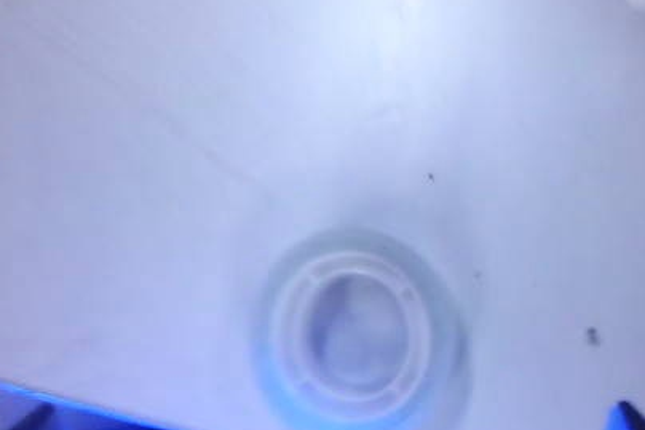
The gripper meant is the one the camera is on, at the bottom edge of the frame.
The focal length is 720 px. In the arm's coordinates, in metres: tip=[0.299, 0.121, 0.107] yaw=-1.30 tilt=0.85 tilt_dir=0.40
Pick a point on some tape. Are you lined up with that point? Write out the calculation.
Tape: at (352, 341)
Going straight down, the gripper lands at: (418, 385)
Error right in the image ≈ -0.016 m
Error up in the image ≈ 0.009 m
Image right, in the arm's axes = (cos(yaw), sin(yaw)) = (cos(-1.30), sin(-1.30)) = (0.267, -0.964)
Image up, in the arm's axes = (-sin(yaw), cos(yaw)) = (0.964, 0.267)
Move = error right × image right + error up × image up = -0.016 × (0.267, -0.964) + 0.009 × (0.964, 0.267) = (0.004, 0.018) m
Goal = tip + move = (0.299, 0.121) + (0.004, 0.018) = (0.303, 0.139) m
Length of the move = √(0.004² + 0.018²) = 0.018 m
Lined up (within 0.02 m)? 0.018 < 0.02, so yes
